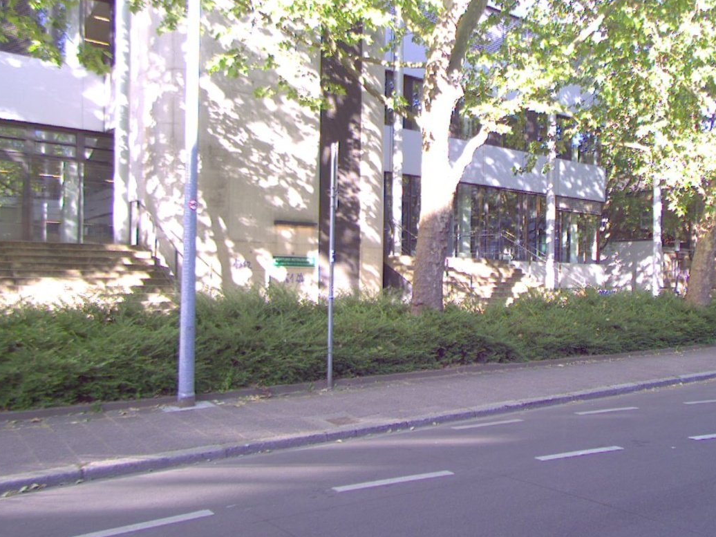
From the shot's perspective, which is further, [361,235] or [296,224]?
[361,235]

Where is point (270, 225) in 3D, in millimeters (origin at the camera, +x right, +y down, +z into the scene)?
(-2206, -1051, 17954)

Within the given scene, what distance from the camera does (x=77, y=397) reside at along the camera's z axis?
7.87m

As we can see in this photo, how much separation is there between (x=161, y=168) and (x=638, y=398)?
1234cm

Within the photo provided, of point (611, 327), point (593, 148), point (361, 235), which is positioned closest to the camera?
point (611, 327)

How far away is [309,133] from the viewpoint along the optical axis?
733 inches

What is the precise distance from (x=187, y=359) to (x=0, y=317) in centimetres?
229

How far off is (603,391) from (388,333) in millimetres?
3328

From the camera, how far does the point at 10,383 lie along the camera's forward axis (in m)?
7.63

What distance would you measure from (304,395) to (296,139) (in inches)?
426

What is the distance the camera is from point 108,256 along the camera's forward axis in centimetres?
1589

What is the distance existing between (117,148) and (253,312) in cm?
936

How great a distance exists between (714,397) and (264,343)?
629 cm

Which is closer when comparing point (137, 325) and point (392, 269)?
point (137, 325)

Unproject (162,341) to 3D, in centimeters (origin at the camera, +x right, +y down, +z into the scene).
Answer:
(-242, 88, 883)

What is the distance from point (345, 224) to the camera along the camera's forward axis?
63.3ft

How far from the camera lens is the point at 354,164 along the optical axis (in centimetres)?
1947

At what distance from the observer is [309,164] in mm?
18598

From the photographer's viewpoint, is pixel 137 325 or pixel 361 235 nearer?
pixel 137 325

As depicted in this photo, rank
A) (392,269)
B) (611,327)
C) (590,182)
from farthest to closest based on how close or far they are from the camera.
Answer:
(590,182), (392,269), (611,327)

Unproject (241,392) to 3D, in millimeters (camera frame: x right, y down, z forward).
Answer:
(-1440, 1496, 8775)

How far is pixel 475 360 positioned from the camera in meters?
11.2

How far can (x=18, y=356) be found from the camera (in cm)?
798
